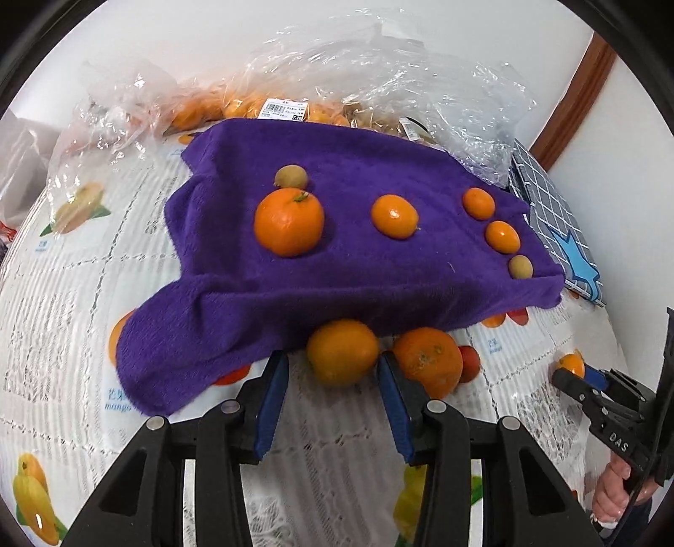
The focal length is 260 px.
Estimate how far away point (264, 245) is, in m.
0.148
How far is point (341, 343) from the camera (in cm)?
10.7
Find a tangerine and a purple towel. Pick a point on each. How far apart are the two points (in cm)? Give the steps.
Tangerine: pixel (289, 217), depth ~ 13.5 cm
Purple towel: pixel (239, 302), depth ~ 9.8 cm
Offset in the image plane ~ 4.7 cm
Depth offset = 13.5 - 9.8 = 3.7 cm
Distance = sqrt(offset in the image plane**2 + depth offset**2) = sqrt(4.7**2 + 3.7**2) = 6.0 cm
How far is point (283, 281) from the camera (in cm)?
14.8
